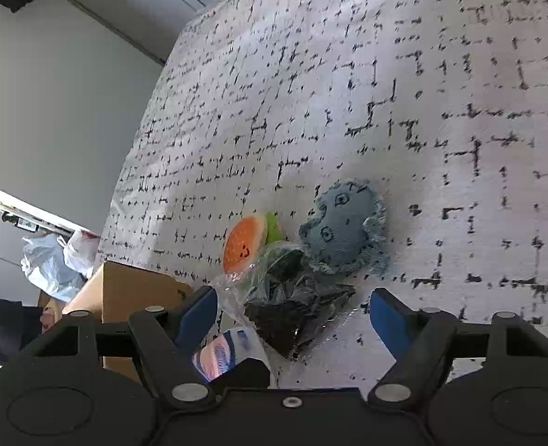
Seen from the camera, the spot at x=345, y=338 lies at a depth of 20.4 cm.
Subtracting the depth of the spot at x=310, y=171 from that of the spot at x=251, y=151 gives 6.8 cm.
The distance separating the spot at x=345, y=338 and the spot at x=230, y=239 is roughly 11.7 cm.
